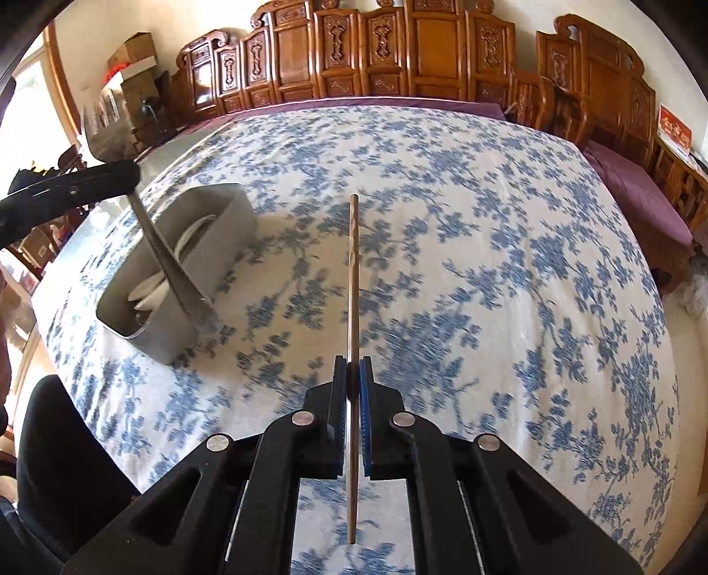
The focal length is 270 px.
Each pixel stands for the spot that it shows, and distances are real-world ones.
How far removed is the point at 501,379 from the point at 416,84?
4.146 feet

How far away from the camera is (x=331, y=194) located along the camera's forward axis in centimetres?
32.4

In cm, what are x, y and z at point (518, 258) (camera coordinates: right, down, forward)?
(16.5, -4.0, 23.2)

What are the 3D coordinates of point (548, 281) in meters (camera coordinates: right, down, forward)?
(0.190, -0.017, 0.214)

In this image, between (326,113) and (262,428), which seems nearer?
(262,428)

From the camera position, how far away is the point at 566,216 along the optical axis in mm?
263

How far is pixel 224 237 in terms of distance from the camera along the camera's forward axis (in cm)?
25.0

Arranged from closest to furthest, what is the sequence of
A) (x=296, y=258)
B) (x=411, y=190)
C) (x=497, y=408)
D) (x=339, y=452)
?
1. (x=339, y=452)
2. (x=497, y=408)
3. (x=296, y=258)
4. (x=411, y=190)

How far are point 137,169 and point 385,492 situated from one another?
0.235 m

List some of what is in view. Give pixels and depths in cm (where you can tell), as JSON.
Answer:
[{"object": "wooden chopstick", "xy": [353, 266]}, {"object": "blue floral cloth", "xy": [487, 266], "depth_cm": 23.2}, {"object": "grey utensil box", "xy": [217, 248], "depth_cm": 24.3}, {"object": "fork", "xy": [171, 270]}]

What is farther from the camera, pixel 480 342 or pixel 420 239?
pixel 420 239

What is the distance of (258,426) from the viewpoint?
175mm

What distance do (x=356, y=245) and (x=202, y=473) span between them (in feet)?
0.471

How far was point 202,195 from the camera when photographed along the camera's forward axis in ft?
0.995

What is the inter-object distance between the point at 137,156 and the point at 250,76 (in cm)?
86.5

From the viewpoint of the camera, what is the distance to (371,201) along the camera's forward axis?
30.6cm

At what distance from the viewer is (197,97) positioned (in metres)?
1.230

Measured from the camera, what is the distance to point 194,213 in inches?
12.57
